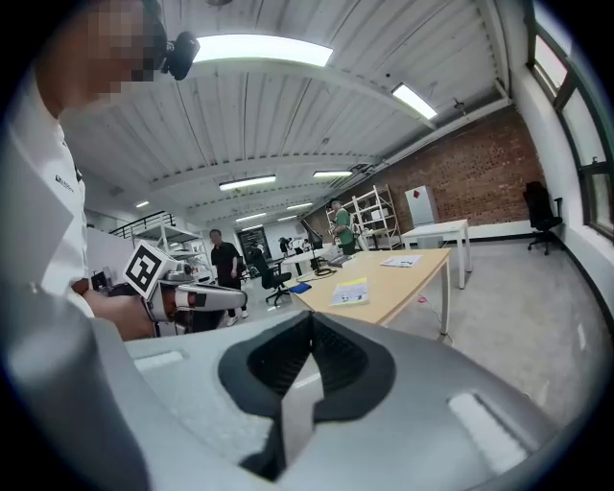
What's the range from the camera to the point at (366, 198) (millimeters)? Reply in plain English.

Relative to the camera, the point at (366, 198) sits at a depth of 4651 mm.

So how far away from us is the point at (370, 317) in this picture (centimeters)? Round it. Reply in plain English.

The camera sees the point at (370, 317) at a depth of 48 cm.

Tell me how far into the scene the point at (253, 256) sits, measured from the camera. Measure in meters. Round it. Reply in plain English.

The range from the camera to the point at (253, 256) is 2.73 m.

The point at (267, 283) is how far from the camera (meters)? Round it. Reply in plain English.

The depth of the point at (267, 283) is 2.65 m.

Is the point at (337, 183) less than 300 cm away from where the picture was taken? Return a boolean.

false

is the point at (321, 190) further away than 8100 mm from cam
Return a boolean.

false

